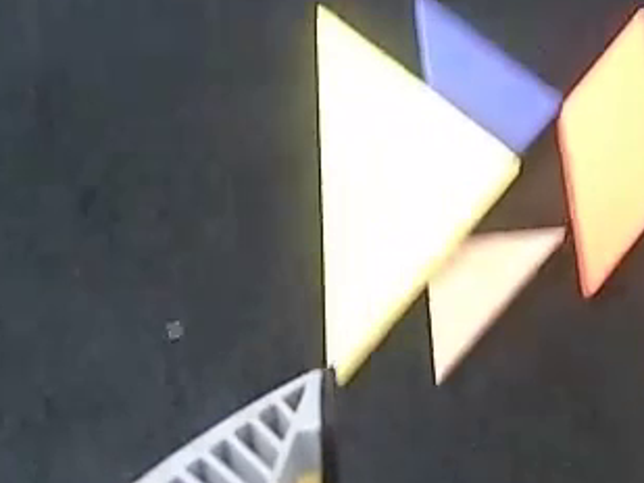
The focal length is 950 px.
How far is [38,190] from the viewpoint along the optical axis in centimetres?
24.0

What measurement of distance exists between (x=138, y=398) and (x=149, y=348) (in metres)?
0.012

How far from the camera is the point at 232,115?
0.789 feet

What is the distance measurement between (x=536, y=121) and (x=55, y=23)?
4.93 inches

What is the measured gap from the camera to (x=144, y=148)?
0.240 meters

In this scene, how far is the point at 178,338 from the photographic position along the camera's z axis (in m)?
0.231

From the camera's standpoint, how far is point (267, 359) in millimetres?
229

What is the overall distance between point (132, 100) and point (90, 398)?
7.4 centimetres

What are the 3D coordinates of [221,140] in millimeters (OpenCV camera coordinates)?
(-25, -25, 239)

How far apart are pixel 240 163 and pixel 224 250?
0.074ft

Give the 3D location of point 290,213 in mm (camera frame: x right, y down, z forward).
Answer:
(-8, -7, 235)

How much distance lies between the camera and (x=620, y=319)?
0.744ft

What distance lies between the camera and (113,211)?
0.238m

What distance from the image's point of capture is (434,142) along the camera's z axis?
23.6 cm
